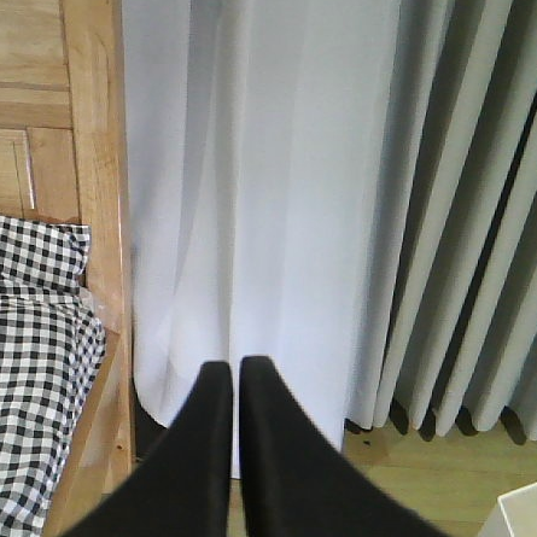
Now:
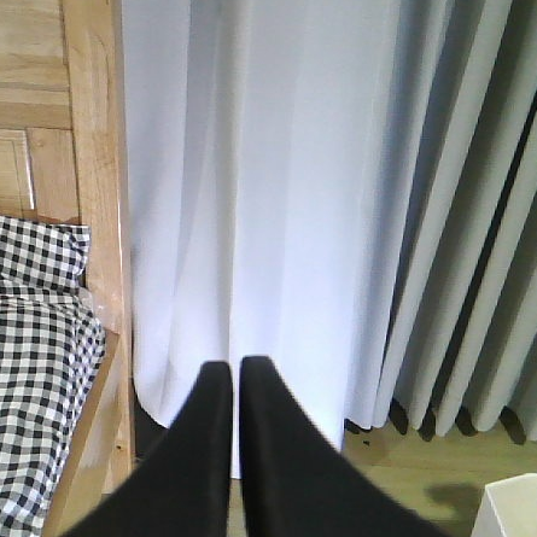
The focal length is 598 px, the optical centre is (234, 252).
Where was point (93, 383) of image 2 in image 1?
[93, 383]
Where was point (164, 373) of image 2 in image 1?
[164, 373]
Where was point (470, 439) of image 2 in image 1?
[470, 439]
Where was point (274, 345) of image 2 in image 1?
[274, 345]
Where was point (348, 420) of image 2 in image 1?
[348, 420]
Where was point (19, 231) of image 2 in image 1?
[20, 230]
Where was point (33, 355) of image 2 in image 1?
[33, 355]
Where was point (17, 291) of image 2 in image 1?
[17, 291]
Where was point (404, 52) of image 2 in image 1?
[405, 52]
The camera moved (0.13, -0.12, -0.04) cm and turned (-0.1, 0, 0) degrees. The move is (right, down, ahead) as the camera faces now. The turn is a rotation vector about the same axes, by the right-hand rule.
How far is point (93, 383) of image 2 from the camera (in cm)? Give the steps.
Same point in image 1: (93, 383)
Lens distortion: small
With the camera's turn undone = (93, 383) rotated by (0.1, 0, 0) degrees = (93, 382)
Parallax in y = 382 - 383 = -1 px, too small to triangulate
Depth ≈ 86.6 cm
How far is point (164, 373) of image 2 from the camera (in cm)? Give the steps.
Same point in image 1: (164, 373)
Lens distortion: small
With the camera's turn undone = (164, 373) rotated by (0.1, 0, 0) degrees = (164, 372)
Parallax in y = 372 - 373 = -1 px, too small to triangulate
Depth ≈ 106.9 cm
